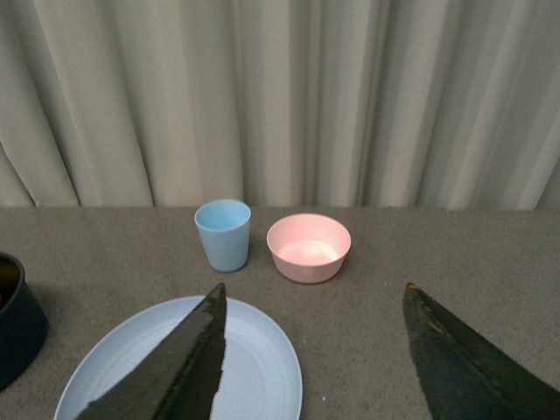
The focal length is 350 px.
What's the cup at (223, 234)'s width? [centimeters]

6.6 centimeters

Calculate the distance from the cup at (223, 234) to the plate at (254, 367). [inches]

6.7 inches

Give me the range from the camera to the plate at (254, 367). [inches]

14.4 inches

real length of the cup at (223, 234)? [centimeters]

10.5 centimeters

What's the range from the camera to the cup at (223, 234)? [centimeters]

45.6 centimeters

